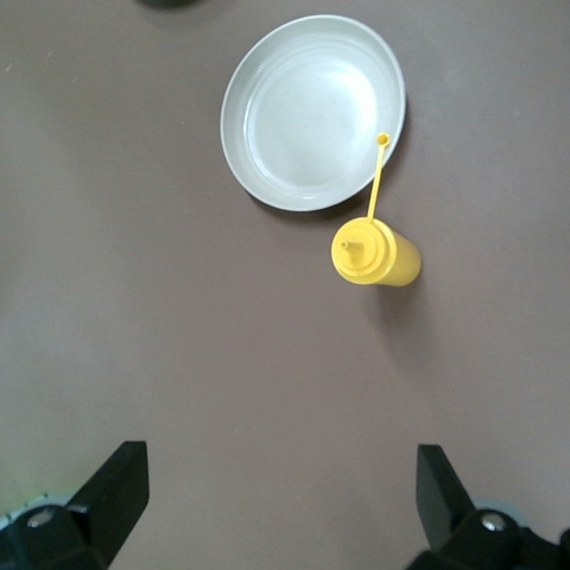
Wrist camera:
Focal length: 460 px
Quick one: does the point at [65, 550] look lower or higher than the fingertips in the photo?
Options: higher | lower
lower
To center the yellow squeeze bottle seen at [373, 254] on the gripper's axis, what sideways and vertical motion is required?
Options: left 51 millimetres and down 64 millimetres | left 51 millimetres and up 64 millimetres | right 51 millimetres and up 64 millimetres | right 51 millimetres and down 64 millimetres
right 51 millimetres and up 64 millimetres
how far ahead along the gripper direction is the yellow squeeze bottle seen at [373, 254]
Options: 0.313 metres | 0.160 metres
0.160 metres
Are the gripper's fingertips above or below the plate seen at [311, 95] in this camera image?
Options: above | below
below
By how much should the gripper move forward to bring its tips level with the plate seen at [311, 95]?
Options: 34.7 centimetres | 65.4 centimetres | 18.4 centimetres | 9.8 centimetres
34.7 centimetres
